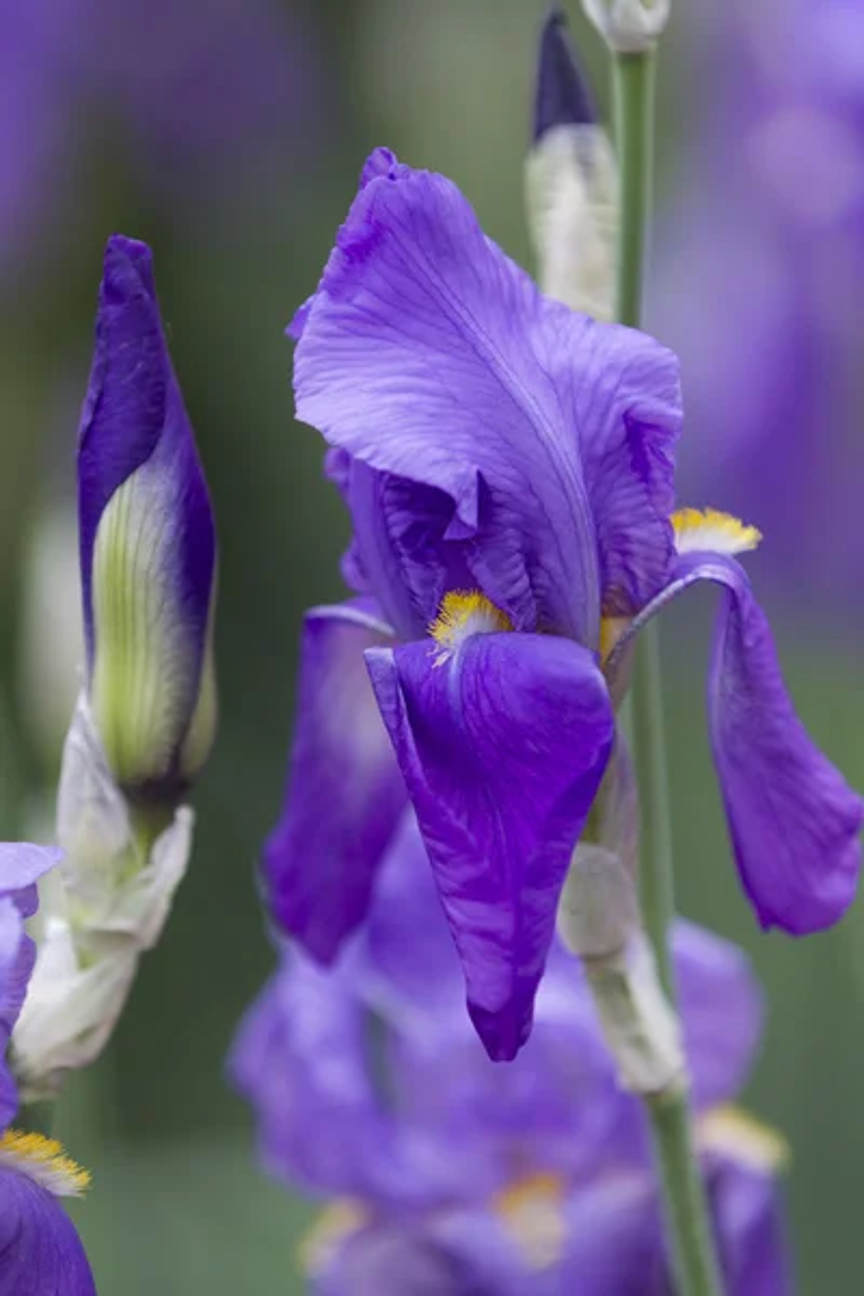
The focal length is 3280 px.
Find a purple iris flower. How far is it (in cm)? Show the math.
Pixel: (143, 543)
Endpoints: (122, 236), (160, 798)
Apparent size = √((160 − 122)² + (798 − 236)²) = 563 px
Actual size ≈ 6.3 cm
Distance from the camera = focal length × actual size / apparent size = 3280 × 6.3 / 563 = 36.7 cm
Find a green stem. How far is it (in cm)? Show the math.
Pixel: (649, 718)
Endpoints: (623, 61), (683, 1288)
Apparent size = √((683 − 623)² + (1288 − 61)²) = 1228 px
Actual size ≈ 14.4 cm
Distance from the camera = focal length × actual size / apparent size = 3280 × 14.4 / 1228 = 38.5 cm
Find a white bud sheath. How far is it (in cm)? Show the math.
Pixel: (91, 916)
Endpoints: (52, 1094), (83, 696)
Apparent size = √((83 − 52)² + (1094 − 696)²) = 399 px
Actual size ≈ 4.6 cm
Distance from the camera = focal length × actual size / apparent size = 3280 × 4.6 / 399 = 37.8 cm
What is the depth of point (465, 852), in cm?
33.1
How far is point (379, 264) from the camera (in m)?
0.348
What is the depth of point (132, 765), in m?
0.380
